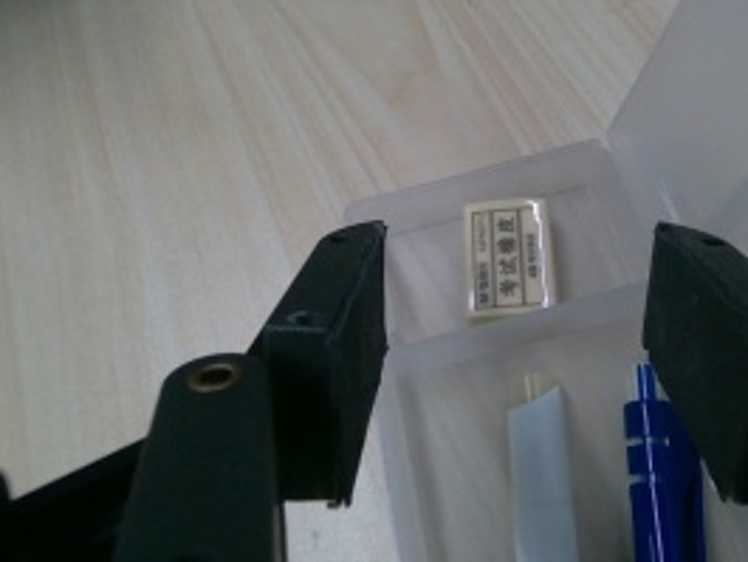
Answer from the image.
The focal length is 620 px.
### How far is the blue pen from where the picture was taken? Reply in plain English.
I'd say 133 mm.

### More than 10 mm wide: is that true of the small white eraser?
yes

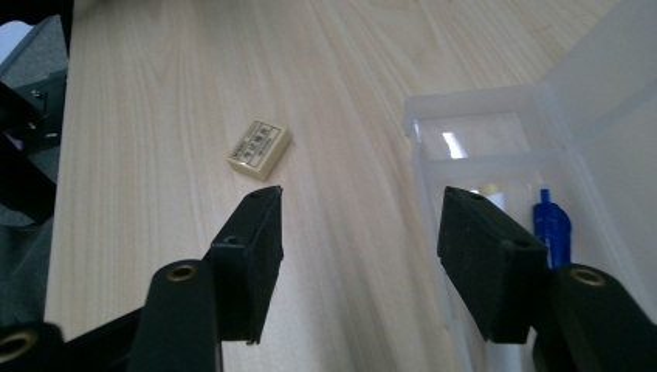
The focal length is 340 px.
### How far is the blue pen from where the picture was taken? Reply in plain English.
I'd say 156 mm.

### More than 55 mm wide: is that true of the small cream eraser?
no

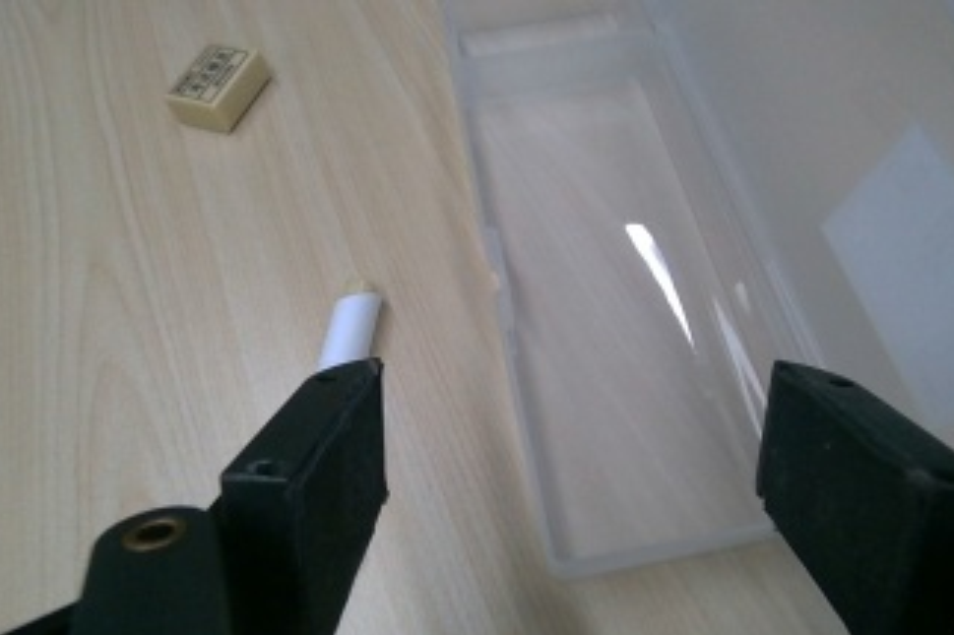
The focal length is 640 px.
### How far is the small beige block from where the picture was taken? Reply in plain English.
I'd say 229 mm.

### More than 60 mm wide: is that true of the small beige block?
no

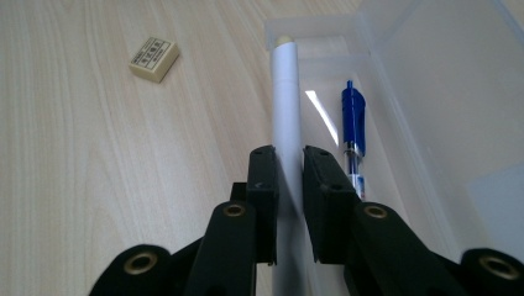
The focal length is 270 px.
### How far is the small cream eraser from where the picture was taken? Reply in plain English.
I'd say 192 mm.

